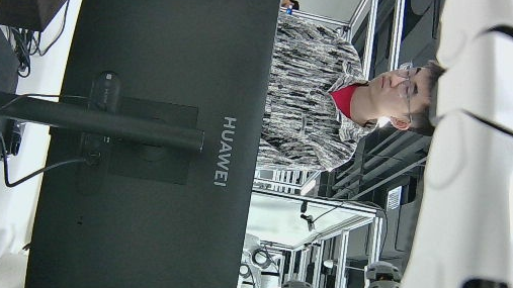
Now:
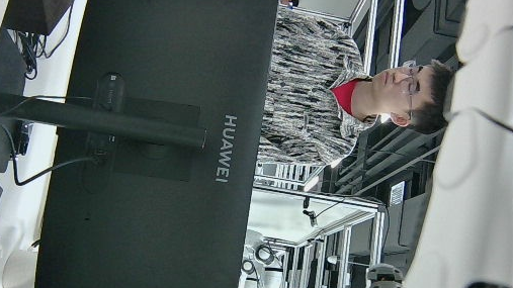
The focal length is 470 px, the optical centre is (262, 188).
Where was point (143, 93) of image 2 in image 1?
[139, 93]
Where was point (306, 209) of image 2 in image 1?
[303, 213]
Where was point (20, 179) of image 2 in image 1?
[11, 180]
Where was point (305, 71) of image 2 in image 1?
[303, 74]
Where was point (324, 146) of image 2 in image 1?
[323, 149]
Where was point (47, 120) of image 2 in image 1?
[39, 120]
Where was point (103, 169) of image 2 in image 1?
[97, 171]
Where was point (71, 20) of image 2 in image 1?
[67, 17]
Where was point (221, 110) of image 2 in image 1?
[220, 111]
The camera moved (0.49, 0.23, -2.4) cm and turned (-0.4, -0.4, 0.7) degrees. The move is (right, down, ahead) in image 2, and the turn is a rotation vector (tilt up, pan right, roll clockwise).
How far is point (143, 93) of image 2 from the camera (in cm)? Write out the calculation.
In image 1: (139, 93)
Lens distortion: small
Without the rotation = (139, 93) rotated by (0.4, 0.4, -0.7) degrees = (141, 91)
Parallax in x = 141 - 143 = -2 px, too small to triangulate
Estimated depth ≈ 74.2 cm
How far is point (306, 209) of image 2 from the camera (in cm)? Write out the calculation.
In image 1: (303, 213)
Lens distortion: small
Without the rotation = (303, 213) rotated by (0.4, 0.4, -0.7) degrees = (307, 209)
Parallax in x = 307 - 306 = 1 px, too small to triangulate
Estimated depth ≈ 235.0 cm
